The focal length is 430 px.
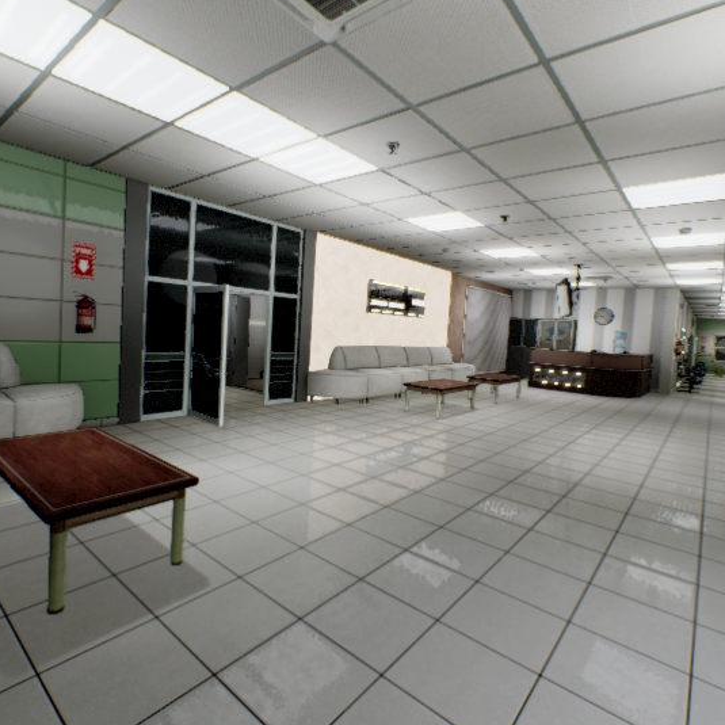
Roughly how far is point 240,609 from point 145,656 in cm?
49

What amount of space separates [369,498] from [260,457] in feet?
4.90

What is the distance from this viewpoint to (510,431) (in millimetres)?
7047

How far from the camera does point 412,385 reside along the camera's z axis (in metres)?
7.95

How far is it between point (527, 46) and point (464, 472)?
3.79 metres

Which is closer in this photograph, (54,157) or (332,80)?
(332,80)

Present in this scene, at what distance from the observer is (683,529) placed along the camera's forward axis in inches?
148

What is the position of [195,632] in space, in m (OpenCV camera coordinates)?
(-0.80, 1.28, 2.06)

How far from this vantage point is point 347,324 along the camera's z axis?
934 centimetres

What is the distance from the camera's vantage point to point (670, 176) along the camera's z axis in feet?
15.8

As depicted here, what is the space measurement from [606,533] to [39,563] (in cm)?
394

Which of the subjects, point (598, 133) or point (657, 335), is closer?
point (598, 133)

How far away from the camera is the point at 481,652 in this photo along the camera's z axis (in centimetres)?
212

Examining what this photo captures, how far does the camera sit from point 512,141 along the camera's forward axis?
4.05m

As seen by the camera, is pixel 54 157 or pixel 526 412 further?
pixel 526 412

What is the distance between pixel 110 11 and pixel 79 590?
3335 mm

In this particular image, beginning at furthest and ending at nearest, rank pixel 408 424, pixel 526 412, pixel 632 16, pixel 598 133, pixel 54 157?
pixel 526 412
pixel 408 424
pixel 54 157
pixel 598 133
pixel 632 16

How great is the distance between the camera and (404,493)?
404cm

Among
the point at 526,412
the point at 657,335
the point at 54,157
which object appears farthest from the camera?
the point at 657,335

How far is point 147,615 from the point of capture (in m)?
2.13

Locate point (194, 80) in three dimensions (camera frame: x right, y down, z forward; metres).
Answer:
(-1.28, -2.15, 3.14)

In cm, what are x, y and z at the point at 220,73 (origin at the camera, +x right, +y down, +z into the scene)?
(-105, -213, 305)

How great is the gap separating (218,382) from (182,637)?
14.0ft
